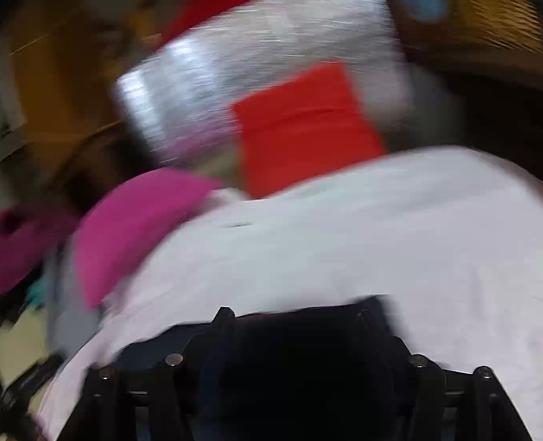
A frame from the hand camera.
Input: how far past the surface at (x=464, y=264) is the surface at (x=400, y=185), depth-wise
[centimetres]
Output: 17.1 centimeters.
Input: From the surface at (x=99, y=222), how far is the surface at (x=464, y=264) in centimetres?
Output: 61.3 centimeters.
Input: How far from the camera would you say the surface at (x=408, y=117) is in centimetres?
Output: 64.3 centimeters.
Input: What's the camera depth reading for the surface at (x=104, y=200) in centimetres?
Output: 46.8 centimeters.
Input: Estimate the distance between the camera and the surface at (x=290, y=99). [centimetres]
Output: 62.8 centimeters.
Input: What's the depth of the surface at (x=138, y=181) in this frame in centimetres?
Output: 47.3 centimeters.
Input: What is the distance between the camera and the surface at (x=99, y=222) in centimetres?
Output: 42.5 centimeters.
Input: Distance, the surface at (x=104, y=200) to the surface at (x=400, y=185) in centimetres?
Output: 60.6 centimeters.
